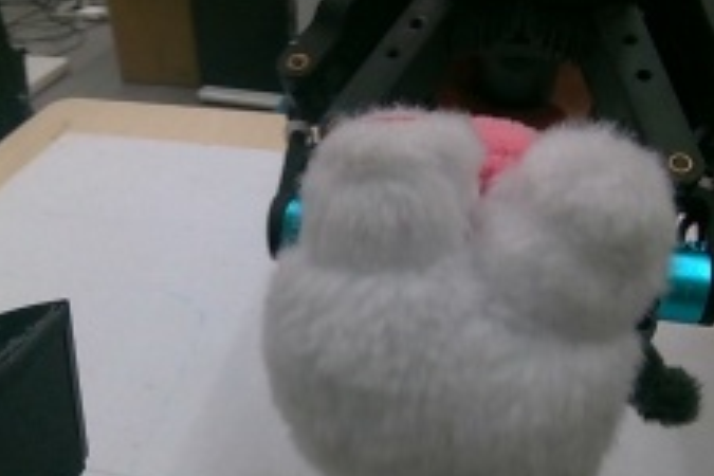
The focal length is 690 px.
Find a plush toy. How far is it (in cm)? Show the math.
Pixel: (468, 284)
Endpoints: (264, 318), (642, 318)
Apparent span = 642 - 264 = 378 px
Actual span ~ 4.4 cm
Distance = focal length * actual span / apparent span = 690 * 4.4 / 378 = 8.0 cm
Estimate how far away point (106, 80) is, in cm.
235.4
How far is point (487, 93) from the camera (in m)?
0.20
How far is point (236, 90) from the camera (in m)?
2.26
